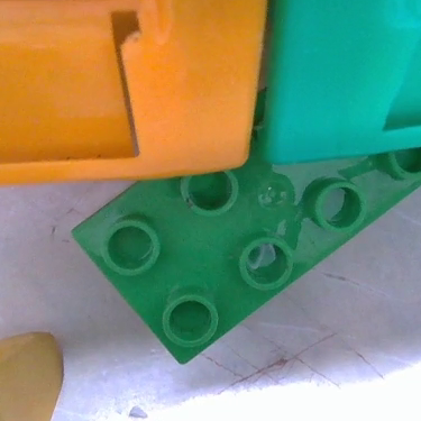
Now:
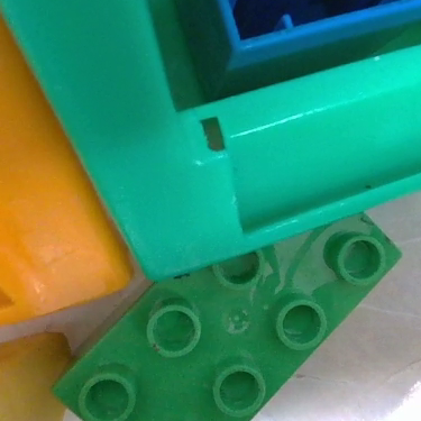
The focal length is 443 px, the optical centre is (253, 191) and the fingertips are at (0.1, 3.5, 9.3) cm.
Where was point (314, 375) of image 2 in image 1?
[355, 280]
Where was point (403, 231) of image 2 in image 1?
out of view
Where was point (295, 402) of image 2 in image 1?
[332, 302]
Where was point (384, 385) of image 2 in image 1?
[420, 306]
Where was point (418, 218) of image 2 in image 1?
out of view
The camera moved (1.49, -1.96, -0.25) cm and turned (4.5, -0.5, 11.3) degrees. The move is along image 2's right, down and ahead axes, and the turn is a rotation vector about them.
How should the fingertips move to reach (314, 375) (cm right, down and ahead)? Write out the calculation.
In image 1: (355, 280)
Lens distortion: small
Corrected for the turn = (355, 280) rotated by (-4.5, 0.5, -11.3) degrees = (380, 294)
Shift in y = 294 - 375 = -81 px
Pixels from centre = 294 - 191 = 103 px
Depth = (focal length · move down - pixels from centre · move ahead) / shift = (443 · (-1.96) - 103 · (-0.25)) / (-81) = (-868.28 - (-25.75)) / (-81) = -842.53 / (-81) = 10.4 cm
Right of the camera = (x - centre x) · depth / focal length = (314 - 253) · 10.4 / 443 = 1.4 cm
Down from the camera = (y - centre y) · depth / focal length = (375 - 191) · 10.4 / 443 = 4.3 cm
Offset = (right, down, depth) - fingertips = (1.4, 4.3, 10.4) - (0.1, 3.5, 9.3) = (1.3, 0.8, 1.1) cm
Would the fingertips close on that exact spot? maybe
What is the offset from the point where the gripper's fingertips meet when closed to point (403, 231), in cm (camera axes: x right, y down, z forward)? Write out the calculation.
In image 1: out of view, so can't triangulate
Depth by eye ≈ 10.6 cm
Right of the camera = (x - centre x) · depth / focal length = (403 - 253) · 10.6 / 443 = 3.6 cm
Down from the camera = (y - centre y) · depth / focal length = (231 - 191) · 10.6 / 443 = 1.0 cm
Offset = (right, down, depth) - fingertips = (3.6, 1.0, 10.6) - (0.1, 3.5, 9.3) = (3.5, -2.5, 1.3) cm
Would the fingertips close on that exact spot? no
